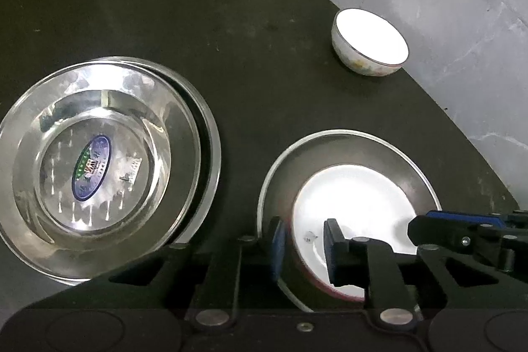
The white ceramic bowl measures 8 centimeters across.
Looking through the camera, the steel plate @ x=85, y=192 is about 17 centimeters away.
